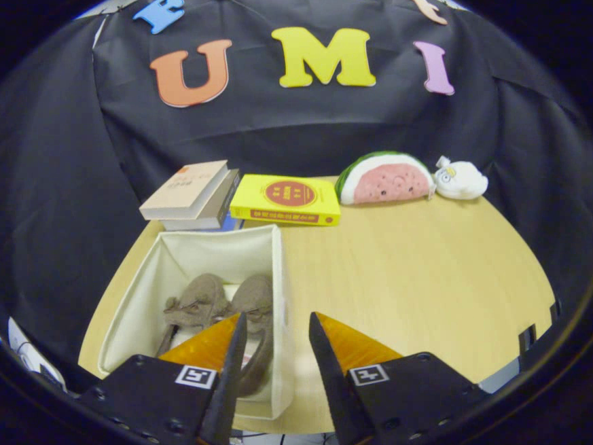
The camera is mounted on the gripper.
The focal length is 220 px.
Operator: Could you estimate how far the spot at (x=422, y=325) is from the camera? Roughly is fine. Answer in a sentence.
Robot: From where the picture was taken, the spot at (x=422, y=325) is about 29 cm away.
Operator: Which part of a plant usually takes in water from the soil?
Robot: The roots
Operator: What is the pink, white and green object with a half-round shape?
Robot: It is a plush toy shaped like a slice of watermelon.
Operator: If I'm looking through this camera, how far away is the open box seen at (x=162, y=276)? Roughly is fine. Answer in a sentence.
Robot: Judging by eye, the open box seen at (x=162, y=276) is 27 cm from the camera.
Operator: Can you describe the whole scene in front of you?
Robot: A light wooden table holds a pale open bin with a pair of brown shoes in it, a few books, and two soft toys. Behind the table hangs a dark cloth with colourful letters on it. Two gripper fingers with orange inner surfaces reach in from the bottom of the view.
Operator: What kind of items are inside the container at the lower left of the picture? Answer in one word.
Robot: Shoes
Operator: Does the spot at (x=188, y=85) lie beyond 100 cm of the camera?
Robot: No
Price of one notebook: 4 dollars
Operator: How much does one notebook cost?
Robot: 4 dollars
